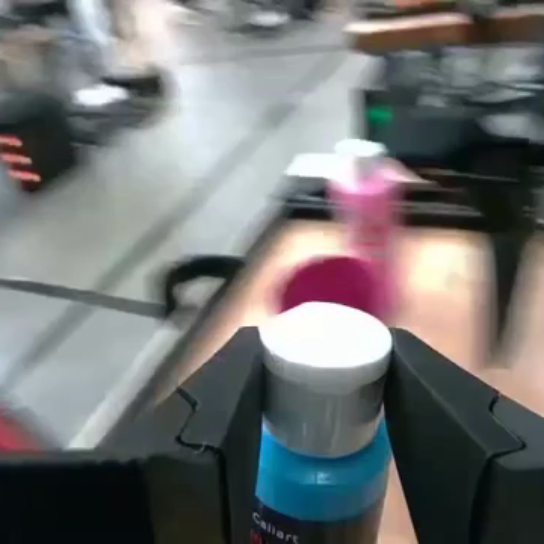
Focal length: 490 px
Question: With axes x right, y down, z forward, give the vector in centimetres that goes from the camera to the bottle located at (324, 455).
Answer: (0.9, 3.5, 9.6)

